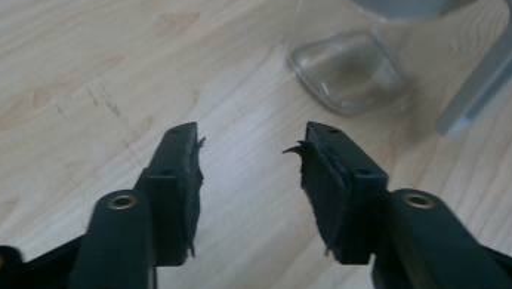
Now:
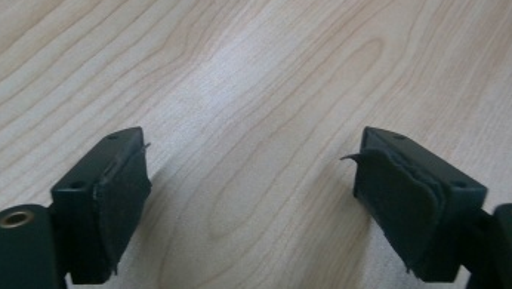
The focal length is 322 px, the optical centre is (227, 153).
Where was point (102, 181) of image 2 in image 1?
on the gripper
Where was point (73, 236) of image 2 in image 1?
on the gripper
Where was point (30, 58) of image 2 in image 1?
out of view
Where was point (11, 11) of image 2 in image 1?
[277, 226]
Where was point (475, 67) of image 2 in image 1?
out of view
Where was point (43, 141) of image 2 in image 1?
out of view
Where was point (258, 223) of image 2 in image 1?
out of view
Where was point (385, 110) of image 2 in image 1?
out of view
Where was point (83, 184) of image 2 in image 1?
on the gripper
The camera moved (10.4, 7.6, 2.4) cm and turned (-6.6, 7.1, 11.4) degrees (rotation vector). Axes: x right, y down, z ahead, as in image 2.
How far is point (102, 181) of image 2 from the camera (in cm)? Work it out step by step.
Same point in image 1: it moves with the camera, so can't triangulate
Estimated depth ≈ 6.7 cm
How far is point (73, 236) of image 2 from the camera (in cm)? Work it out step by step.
Same point in image 1: it moves with the camera, so can't triangulate
Estimated depth ≈ 6.6 cm
